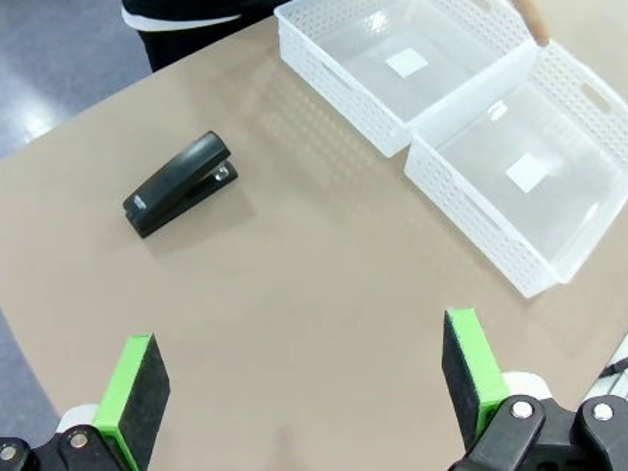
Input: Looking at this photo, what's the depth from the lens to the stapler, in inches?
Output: 18.7 inches.
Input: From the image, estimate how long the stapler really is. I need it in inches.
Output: 4.6 inches.
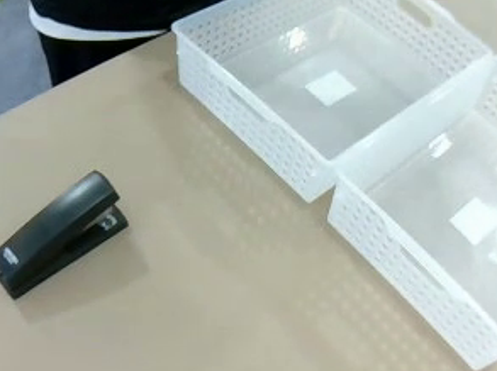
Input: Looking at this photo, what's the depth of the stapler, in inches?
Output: 18.7 inches.
